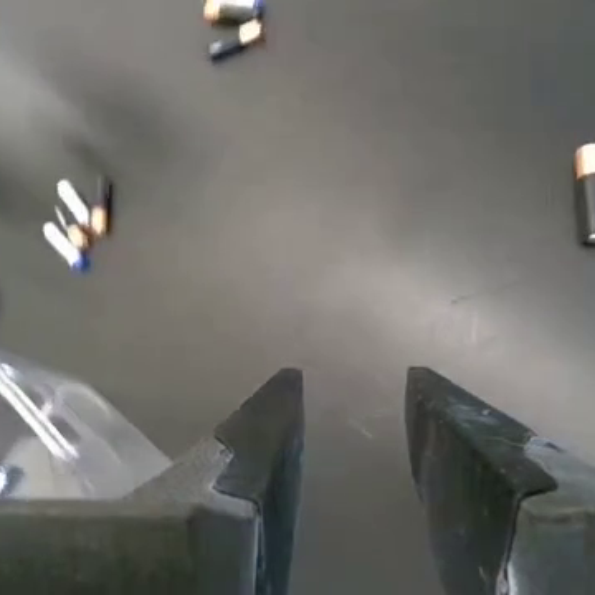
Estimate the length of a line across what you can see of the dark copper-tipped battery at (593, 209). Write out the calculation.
Physical span ≈ 5.1 cm
Edge pixels: (593, 144), (593, 245)
Span in pixels = 245 - 144 = 101 px
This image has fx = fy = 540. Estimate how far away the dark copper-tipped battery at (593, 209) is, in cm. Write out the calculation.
Distance from the camera = focal length * physical span / span in pixels = 540 * 5.1 / 101 = 27.3 cm
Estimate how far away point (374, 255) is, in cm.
30.2
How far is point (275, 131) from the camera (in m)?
0.351
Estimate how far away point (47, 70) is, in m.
0.455
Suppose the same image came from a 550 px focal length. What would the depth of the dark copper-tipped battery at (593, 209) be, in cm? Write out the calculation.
Distance from the camera = focal length * physical span / span in pixels = 550 * 5.1 / 101 = 27.8 cm
